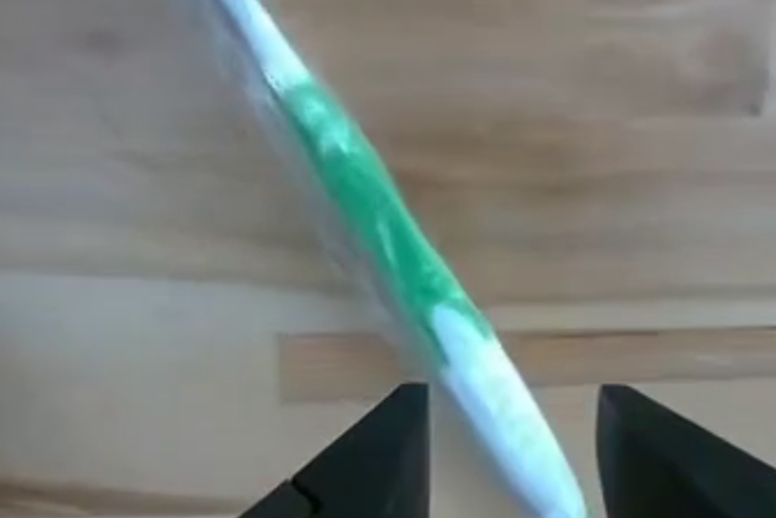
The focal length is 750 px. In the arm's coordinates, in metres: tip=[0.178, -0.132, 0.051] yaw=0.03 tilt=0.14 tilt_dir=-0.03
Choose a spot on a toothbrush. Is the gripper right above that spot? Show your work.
Toothbrush: pixel (453, 338)
Where the gripper would land: (460, 302)
Error right in the picture: about -0.001 m
Error up in the picture: about -0.008 m
Picture right, in the arm's axes = (cos(yaw), sin(yaw)) = (cos(0.03), sin(0.03)) = (1.000, 0.030)
Picture up, in the arm's axes = (-sin(yaw), cos(yaw)) = (-0.030, 1.000)
Move = error right * picture right + error up * picture up = -0.001 * (1.000, 0.030) + (-0.008) * (-0.030, 1.000) = (-0.001, -0.008) m
Target = tip + move = (0.178, -0.132) + (-0.001, -0.008) = (0.177, -0.140) m
Length of the move = sqrt((-0.001)^2 + (-0.008)^2) = 0.008 m
Lined up (within 0.02 m)? 0.008 < 0.02, so yes
